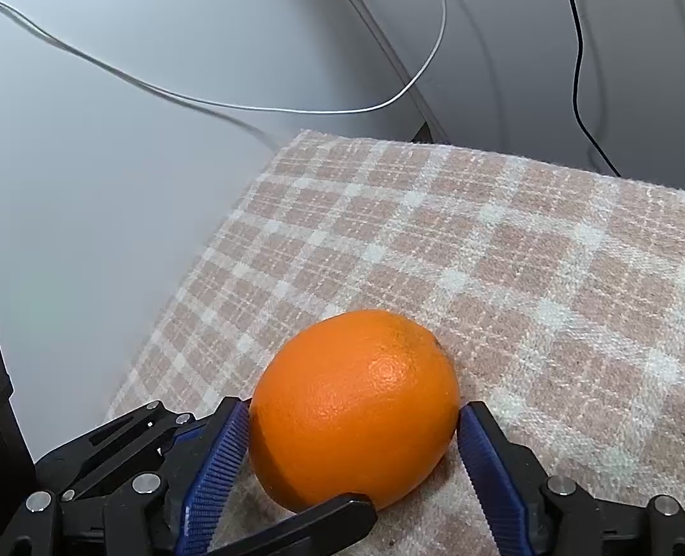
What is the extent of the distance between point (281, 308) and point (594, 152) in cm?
35.2

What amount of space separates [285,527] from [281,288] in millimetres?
158

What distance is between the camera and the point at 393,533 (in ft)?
0.405

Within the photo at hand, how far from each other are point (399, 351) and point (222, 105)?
279 millimetres

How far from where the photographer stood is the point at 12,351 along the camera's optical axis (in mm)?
225

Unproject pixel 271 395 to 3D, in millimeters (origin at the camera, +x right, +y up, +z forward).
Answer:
(-22, -36, 115)

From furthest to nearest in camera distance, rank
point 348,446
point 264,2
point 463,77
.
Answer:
1. point 463,77
2. point 264,2
3. point 348,446

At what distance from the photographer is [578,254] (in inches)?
5.50

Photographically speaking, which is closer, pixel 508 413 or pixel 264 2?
pixel 508 413

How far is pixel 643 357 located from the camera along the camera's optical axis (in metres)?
0.106

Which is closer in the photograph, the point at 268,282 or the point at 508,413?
the point at 508,413

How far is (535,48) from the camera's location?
0.282 meters

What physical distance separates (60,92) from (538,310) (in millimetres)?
326

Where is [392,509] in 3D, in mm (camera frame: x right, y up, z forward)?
(19, -87, 130)

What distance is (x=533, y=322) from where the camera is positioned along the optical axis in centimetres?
13.8

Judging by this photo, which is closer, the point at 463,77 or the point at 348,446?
the point at 348,446

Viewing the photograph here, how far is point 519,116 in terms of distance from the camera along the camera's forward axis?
0.369m

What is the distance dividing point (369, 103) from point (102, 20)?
28.5cm

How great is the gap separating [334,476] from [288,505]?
0.026 meters

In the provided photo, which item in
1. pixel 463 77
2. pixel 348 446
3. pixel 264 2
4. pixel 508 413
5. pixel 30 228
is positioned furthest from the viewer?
pixel 463 77

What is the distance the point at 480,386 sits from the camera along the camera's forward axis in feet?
0.449

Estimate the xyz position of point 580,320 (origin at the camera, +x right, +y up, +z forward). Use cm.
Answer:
(8.9, -1.5, 12.7)

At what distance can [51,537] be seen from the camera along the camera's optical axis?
0.048m
